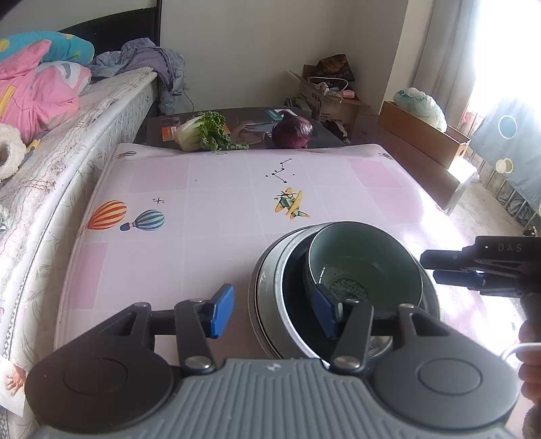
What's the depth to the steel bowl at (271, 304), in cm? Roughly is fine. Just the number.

20

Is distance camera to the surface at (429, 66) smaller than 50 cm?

No.

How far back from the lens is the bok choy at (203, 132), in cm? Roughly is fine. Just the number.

50

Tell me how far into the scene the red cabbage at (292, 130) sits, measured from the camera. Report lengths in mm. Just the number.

562

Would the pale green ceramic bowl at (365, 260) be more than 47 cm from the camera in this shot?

No.

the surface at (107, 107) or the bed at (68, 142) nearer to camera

bed at (68, 142)

